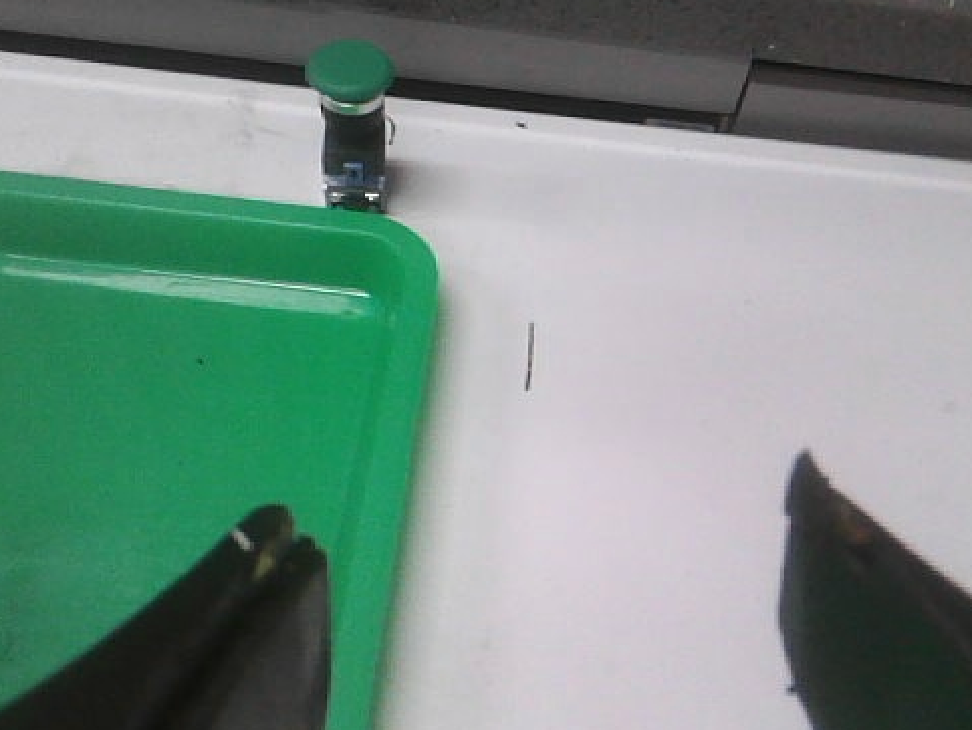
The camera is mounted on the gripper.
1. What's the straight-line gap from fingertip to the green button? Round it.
approx. 36 cm
